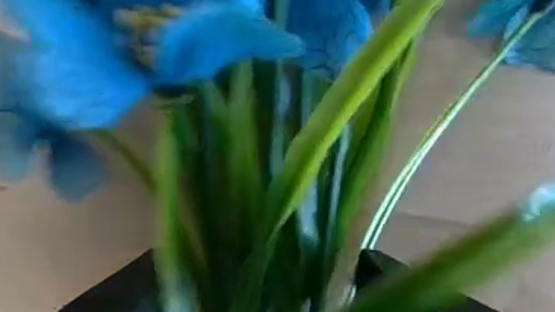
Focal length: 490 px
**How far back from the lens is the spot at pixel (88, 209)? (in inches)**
4.6 in

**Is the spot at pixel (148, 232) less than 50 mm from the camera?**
no

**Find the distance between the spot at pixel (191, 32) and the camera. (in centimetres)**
6.3 cm

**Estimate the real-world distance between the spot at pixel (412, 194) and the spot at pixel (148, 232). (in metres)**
0.064 m

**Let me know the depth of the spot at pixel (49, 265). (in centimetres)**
12.1 cm

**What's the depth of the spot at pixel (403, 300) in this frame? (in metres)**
0.082 m

